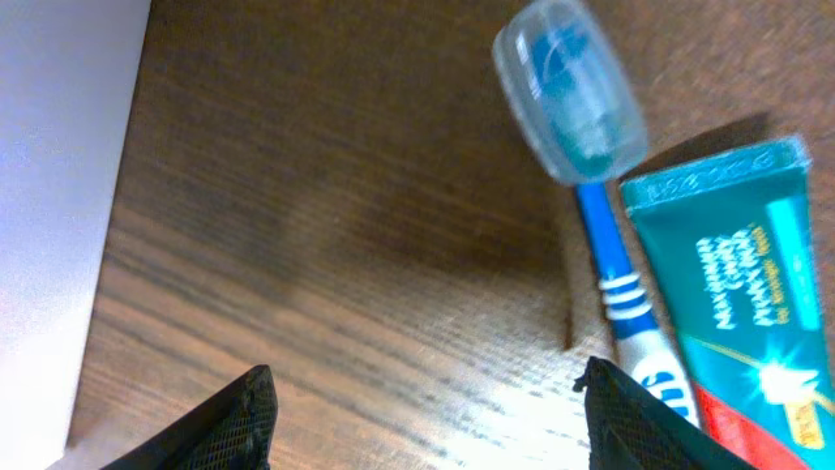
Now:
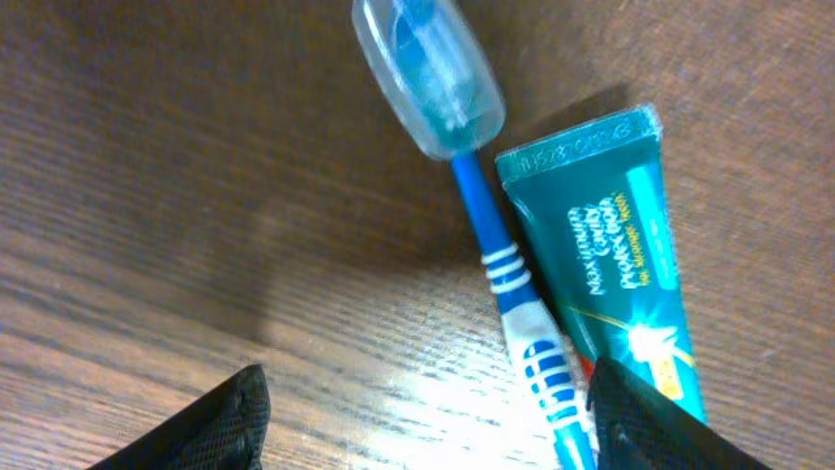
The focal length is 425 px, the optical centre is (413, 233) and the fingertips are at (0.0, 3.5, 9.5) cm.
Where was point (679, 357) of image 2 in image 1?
[820, 403]
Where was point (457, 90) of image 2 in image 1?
[602, 120]
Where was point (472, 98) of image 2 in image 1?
[617, 128]
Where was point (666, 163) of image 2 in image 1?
[811, 197]
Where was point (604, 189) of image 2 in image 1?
[740, 221]
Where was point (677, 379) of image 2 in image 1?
[818, 427]
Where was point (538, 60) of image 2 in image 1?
[672, 87]
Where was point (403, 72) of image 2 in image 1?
[549, 102]
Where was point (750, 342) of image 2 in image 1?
out of view
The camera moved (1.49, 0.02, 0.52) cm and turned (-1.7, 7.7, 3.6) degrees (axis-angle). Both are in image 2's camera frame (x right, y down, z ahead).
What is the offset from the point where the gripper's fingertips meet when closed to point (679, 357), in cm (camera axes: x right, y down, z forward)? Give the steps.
Same point in image 1: (820, 403)
Lens distortion: small
Corrected for the turn = (820, 403) rotated by (1.7, -7.7, -3.6) degrees = (727, 350)
Parallax in x = 727 - 679 = 48 px
Pixels from centre = 727 - 413 = 314 px
Depth = (focal length * move right - pixels from centre * move ahead) / parallax = (425 * 1.49 - 314 * 0.52) / 48 = (633.25 - 163.28) / 48 = 469.97 / 48 = 9.8 cm
Right of the camera = (x - centre x) * depth / focal length = (679 - 413) * 9.8 / 425 = 6.1 cm
Down from the camera = (y - centre y) * depth / focal length = (357 - 233) * 9.8 / 425 = 2.9 cm
Offset = (right, down, depth) - fingertips = (6.1, 2.9, 9.8) - (0.0, 3.5, 9.5) = (6.1, -0.6, 0.3) cm
Is that point where the fingertips would close? no
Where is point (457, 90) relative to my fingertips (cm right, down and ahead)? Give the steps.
Same point in image 1: (602, 120)
Lens distortion: small
Corrected for the turn = (602, 120) rotated by (1.7, -7.7, -3.6) degrees = (531, 103)
Parallax in x = 531 - 457 = 74 px
Pixels from centre = 531 - 413 = 118 px
Depth = (focal length * move right - pixels from centre * move ahead) / parallax = (425 * 1.49 - 118 * 0.52) / 74 = (633.25 - 61.36) / 74 = 571.89 / 74 = 7.7 cm
Right of the camera = (x - centre x) * depth / focal length = (457 - 413) * 7.7 / 425 = 0.8 cm
Down from the camera = (y - centre y) * depth / focal length = (90 - 233) * 7.7 / 425 = -2.6 cm
Offset = (right, down, depth) - fingertips = (0.8, -2.6, 7.7) - (0.0, 3.5, 9.5) = (0.8, -6.1, -1.8) cm
Is that point where the fingertips would close? no
